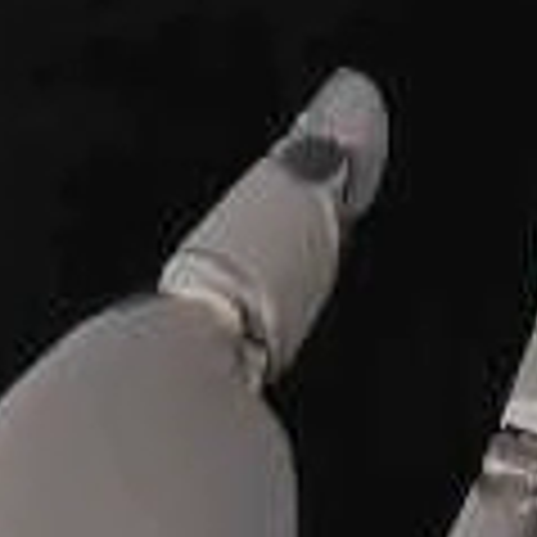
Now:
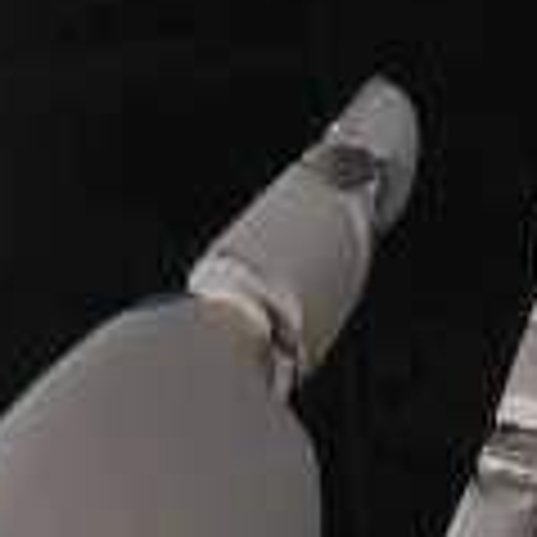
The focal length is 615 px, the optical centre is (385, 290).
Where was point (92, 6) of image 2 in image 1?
[63, 45]
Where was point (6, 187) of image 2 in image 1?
out of view
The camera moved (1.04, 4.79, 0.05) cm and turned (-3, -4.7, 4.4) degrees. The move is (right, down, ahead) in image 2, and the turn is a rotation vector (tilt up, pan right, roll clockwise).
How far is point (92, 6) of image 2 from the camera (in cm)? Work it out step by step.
Match in image 1: (63, 45)
Lens distortion: too large to triangulate
Depth by eye ≈ 89.7 cm
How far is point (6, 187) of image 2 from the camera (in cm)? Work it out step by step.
Match in image 1: out of view, so can't triangulate
Depth by eye ≈ 84.7 cm
